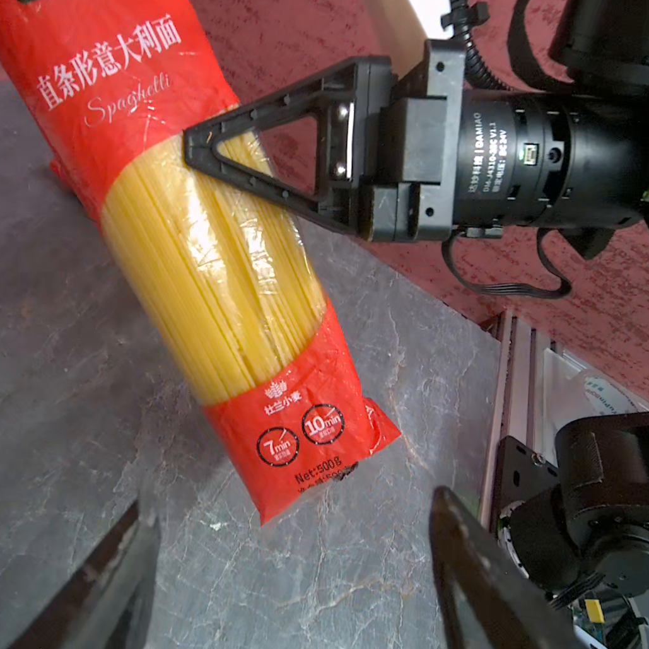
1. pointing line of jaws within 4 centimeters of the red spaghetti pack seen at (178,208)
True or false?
false
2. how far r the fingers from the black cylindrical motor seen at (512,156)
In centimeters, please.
15.1 centimeters
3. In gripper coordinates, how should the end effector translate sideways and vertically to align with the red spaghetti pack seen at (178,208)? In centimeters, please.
left 4.8 centimeters / up 2.7 centimeters
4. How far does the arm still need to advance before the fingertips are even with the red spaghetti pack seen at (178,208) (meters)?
0.116 meters
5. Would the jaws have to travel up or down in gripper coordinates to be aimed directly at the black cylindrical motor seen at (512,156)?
up
